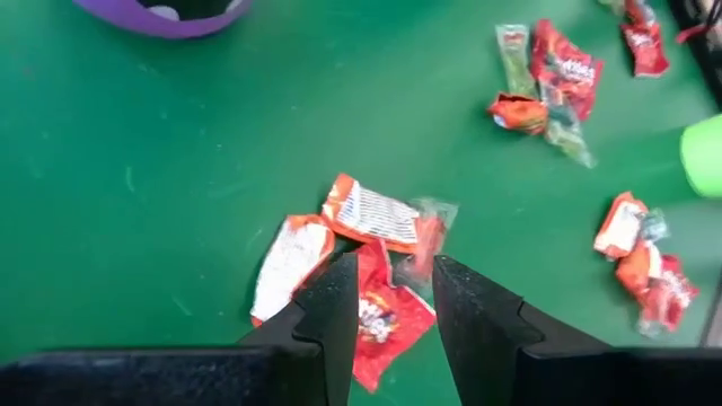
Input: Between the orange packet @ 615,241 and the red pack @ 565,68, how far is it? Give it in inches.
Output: 7.4
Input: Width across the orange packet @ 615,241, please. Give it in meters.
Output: 0.039
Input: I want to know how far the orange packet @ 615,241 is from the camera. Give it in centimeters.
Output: 37.4
